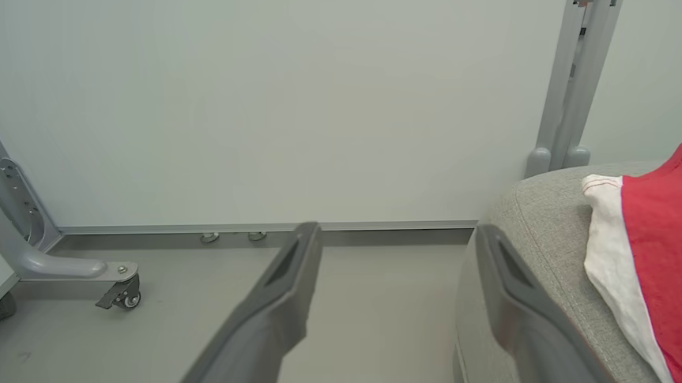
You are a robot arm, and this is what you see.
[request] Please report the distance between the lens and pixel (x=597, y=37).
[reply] I'd say 54.1 cm.
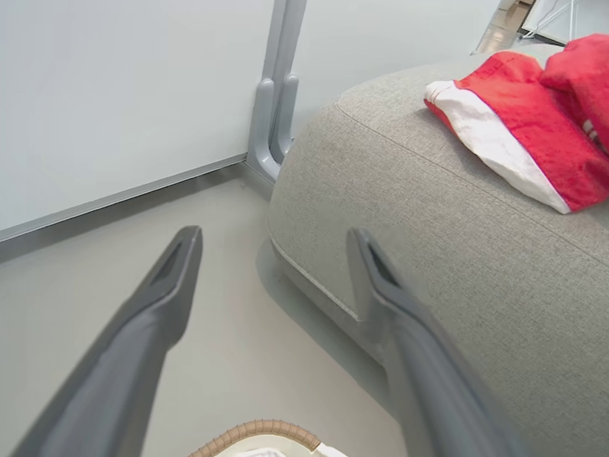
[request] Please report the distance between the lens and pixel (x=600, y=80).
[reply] I'd say 30.1 cm.
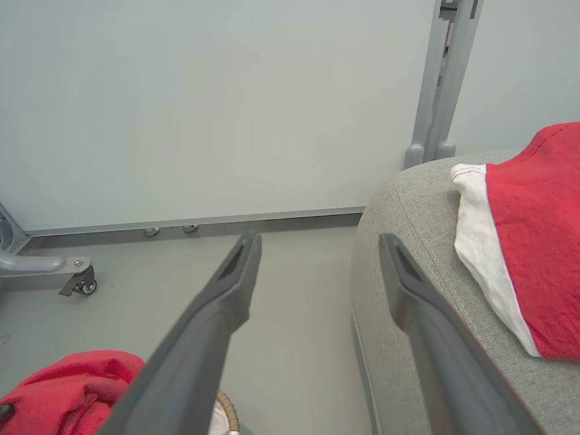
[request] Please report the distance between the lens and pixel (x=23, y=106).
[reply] I'd say 55.3 cm.
